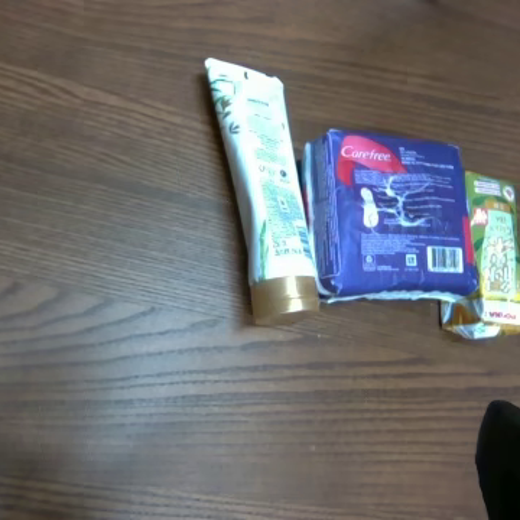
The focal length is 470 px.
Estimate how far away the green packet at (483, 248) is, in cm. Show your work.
Real size ≈ 13.5 cm
Edges: (483, 176), (483, 337)
Size in pixels = 337 − 176 = 161 px
Distance = focal length × real size / size in pixels = 470 × 13.5 / 161 = 39.4 cm
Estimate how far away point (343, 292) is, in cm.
33.6
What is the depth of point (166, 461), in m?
0.318
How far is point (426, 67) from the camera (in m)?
0.469
